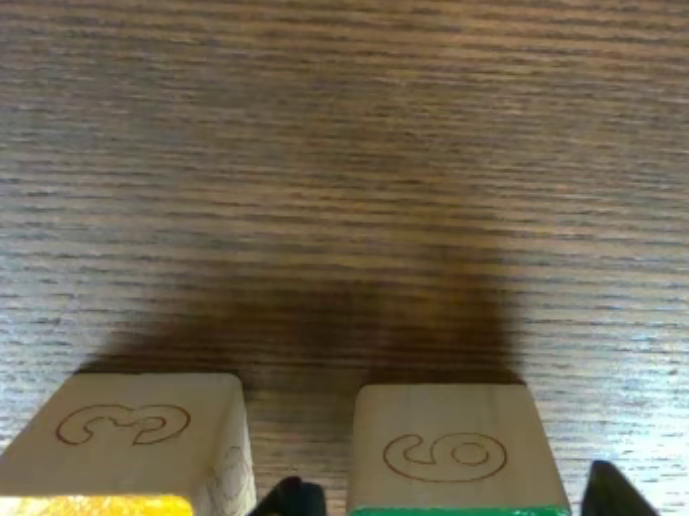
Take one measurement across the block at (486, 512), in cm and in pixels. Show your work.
True size: about 2.9 cm
Edge pixels: (348, 512), (568, 512)
Size in pixels = 568 - 348 = 220 px
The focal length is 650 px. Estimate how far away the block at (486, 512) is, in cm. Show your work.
Depth = focal length * true size / size in pixels = 650 * 2.9 / 220 = 8.6 cm
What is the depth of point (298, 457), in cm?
11.6
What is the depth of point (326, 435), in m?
0.115
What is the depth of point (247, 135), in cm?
9.4
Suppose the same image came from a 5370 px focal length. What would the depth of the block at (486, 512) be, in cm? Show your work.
Depth = focal length * true size / size in pixels = 5370 * 2.9 / 220 = 70.8 cm
